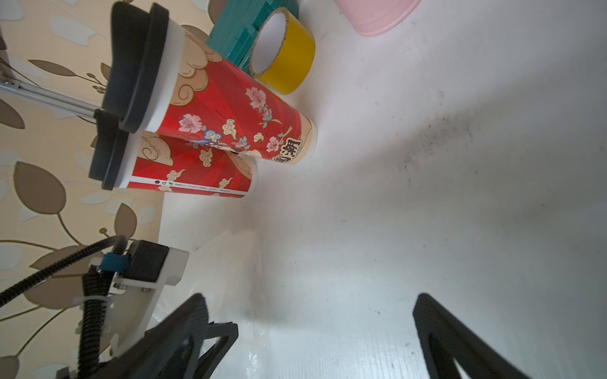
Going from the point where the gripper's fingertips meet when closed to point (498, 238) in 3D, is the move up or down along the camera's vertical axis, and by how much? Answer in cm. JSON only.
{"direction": "up", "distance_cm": 2.0}

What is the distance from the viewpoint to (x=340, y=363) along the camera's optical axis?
0.614 feet

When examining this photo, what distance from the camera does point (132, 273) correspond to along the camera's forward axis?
0.20m

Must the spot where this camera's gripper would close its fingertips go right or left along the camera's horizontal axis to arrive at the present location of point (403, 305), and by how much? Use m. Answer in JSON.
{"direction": "right", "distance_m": 0.071}

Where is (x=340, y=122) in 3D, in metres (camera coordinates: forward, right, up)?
(0.233, 0.035, 0.065)

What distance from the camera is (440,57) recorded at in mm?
171

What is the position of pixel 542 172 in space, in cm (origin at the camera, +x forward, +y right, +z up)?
(12.2, 13.5, 0.7)

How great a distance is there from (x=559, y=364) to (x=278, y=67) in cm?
32.7

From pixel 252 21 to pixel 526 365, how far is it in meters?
0.43

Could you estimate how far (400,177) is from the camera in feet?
0.58

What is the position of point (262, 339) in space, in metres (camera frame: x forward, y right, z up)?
(0.261, -0.057, -0.177)

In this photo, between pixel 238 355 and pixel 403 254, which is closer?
pixel 403 254

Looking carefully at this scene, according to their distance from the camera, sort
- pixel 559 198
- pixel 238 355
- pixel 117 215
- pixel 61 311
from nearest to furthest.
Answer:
pixel 559 198, pixel 238 355, pixel 61 311, pixel 117 215

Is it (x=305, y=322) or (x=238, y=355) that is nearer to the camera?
(x=305, y=322)

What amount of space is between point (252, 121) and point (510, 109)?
190 mm

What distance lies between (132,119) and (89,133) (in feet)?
2.73

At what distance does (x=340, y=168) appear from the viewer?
222mm

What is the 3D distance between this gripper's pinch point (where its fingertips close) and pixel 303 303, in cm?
14.8

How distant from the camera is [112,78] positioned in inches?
5.18

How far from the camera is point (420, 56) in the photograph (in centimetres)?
18.3

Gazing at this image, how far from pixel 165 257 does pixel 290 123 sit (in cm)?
18.6

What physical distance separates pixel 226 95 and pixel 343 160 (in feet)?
0.40

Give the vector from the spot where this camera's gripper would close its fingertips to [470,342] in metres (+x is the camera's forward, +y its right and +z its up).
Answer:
(-0.028, 0.051, 0.004)

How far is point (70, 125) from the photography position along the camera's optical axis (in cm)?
67.4

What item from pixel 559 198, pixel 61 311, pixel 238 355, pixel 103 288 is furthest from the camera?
pixel 61 311

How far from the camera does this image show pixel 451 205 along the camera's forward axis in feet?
0.49

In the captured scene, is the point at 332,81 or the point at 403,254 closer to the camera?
the point at 403,254
